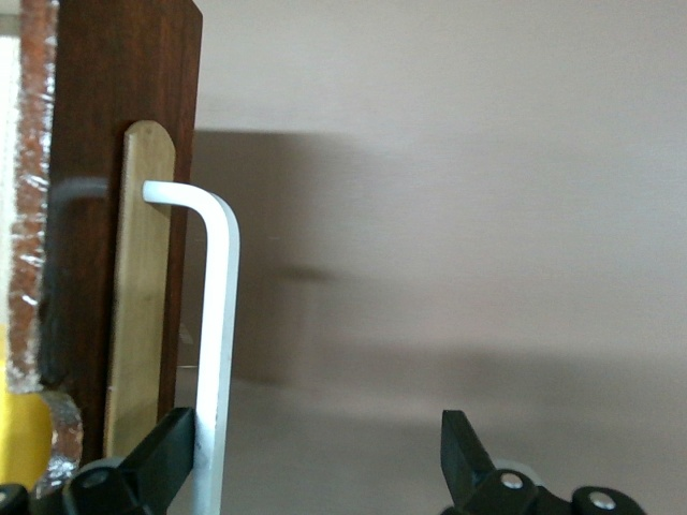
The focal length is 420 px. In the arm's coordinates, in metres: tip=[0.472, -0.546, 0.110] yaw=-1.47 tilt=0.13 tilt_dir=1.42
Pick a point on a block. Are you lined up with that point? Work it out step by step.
Block: at (23, 430)
Going straight down, the gripper lands at: (354, 344)
Offset right in the picture ~ -0.099 m
Offset up in the picture ~ 0.006 m (measured parallel to the ground, though from here the point appears below the landing spot)
Picture right, in the arm's axes = (cos(yaw), sin(yaw)) = (cos(-1.47), sin(-1.47)) = (0.101, -0.995)
Picture up, in the arm's axes = (-sin(yaw), cos(yaw)) = (0.995, 0.101)
Move = offset right * picture right + offset up * picture up = -0.099 * (0.101, -0.995) + 0.006 * (0.995, 0.101) = (-0.004, 0.099) m
New position = tip + move = (0.472, -0.546) + (-0.004, 0.099) = (0.468, -0.447) m
Distance to move = sqrt((-0.004)**2 + 0.099**2) = 0.099 m
Lined up (within 0.02 m)? 0.099 >= 0.02, so no
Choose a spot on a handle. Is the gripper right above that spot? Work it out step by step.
Handle: at (220, 323)
Going straight down, the gripper lands at: (354, 344)
Offset right in the picture ~ -0.029 m
Offset up in the picture ~ 0.043 m
Picture right, in the arm's axes = (cos(yaw), sin(yaw)) = (cos(-1.47), sin(-1.47)) = (0.101, -0.995)
Picture up, in the arm's axes = (-sin(yaw), cos(yaw)) = (0.995, 0.101)
Move = offset right * picture right + offset up * picture up = -0.029 * (0.101, -0.995) + 0.043 * (0.995, 0.101) = (0.040, 0.033) m
New position = tip + move = (0.472, -0.546) + (0.040, 0.033) = (0.512, -0.513) m
Distance to move = sqrt(0.040**2 + 0.033**2) = 0.052 m
Lined up (within 0.02 m)? 0.052 >= 0.02, so no
